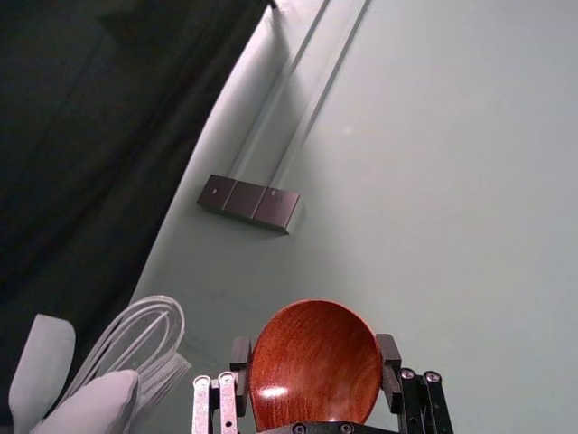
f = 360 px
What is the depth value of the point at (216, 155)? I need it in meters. It's 0.94 m away.
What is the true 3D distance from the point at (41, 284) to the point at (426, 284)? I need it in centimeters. The distance is about 77 cm.
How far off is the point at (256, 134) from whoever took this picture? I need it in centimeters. The depth is 94 cm.
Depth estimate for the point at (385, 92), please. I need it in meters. Looks like 0.84 m.
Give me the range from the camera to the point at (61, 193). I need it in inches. 29 in, roughly.
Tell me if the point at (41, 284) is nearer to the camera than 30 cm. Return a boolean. False
